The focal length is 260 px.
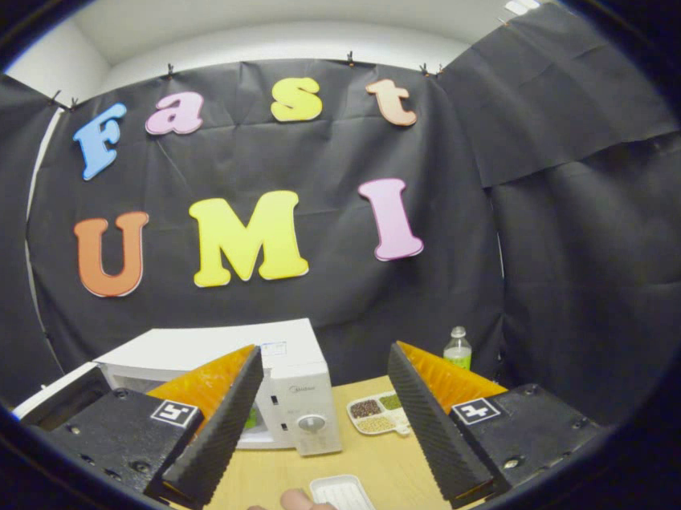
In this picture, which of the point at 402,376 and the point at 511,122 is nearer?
the point at 402,376

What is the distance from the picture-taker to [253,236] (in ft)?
2.325

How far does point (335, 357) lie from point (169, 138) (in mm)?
988

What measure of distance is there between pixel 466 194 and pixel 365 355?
29.52 inches

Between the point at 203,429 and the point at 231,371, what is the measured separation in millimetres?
52

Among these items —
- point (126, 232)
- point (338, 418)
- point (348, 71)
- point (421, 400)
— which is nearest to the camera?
point (421, 400)

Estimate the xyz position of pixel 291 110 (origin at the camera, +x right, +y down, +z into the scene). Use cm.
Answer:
(-16.0, -58.5, 76.6)

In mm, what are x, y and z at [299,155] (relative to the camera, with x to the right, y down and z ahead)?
(-126, -369, 770)

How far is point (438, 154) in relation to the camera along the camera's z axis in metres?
0.876

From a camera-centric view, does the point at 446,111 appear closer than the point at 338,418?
No

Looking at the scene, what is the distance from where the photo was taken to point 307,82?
0.784m

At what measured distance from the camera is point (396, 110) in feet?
2.793

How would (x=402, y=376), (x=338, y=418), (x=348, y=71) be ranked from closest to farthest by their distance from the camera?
(x=402, y=376) → (x=338, y=418) → (x=348, y=71)

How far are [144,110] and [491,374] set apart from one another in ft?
6.010

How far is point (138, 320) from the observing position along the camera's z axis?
0.564 m

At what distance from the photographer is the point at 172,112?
0.620 meters

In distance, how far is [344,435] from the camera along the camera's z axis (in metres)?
0.406

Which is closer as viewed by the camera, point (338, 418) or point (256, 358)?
point (256, 358)

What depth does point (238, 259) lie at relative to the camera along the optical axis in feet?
2.259

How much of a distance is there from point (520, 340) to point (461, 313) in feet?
1.013

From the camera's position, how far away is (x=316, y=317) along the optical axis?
2.412 ft

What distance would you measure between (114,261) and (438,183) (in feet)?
3.733

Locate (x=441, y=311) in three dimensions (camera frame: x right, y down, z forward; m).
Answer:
(0.356, 0.225, 0.833)
